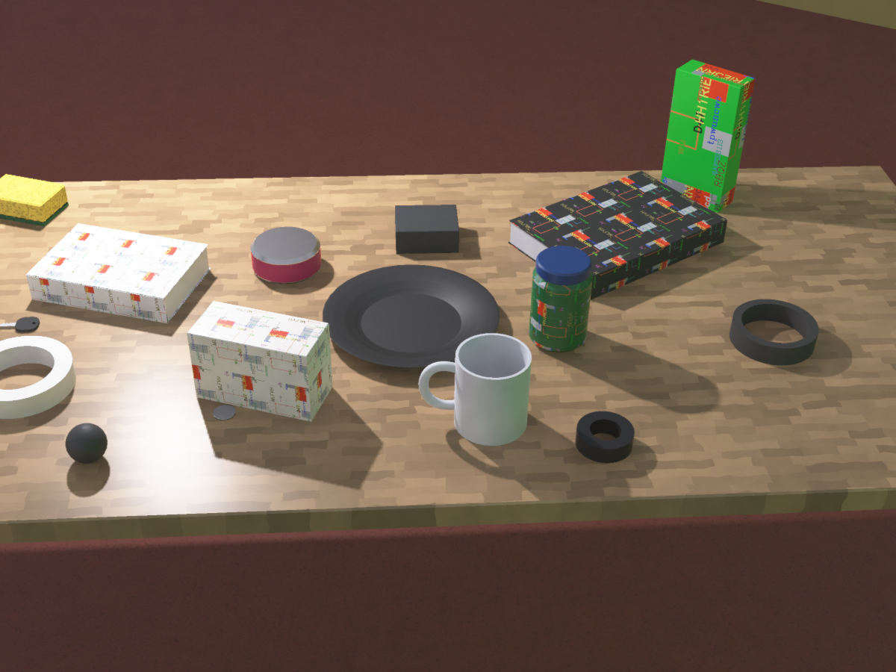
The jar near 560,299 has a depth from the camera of 1.2m.
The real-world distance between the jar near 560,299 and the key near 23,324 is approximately 0.6m.
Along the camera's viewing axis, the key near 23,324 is 1.3m out.
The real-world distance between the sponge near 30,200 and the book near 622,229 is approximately 0.8m.
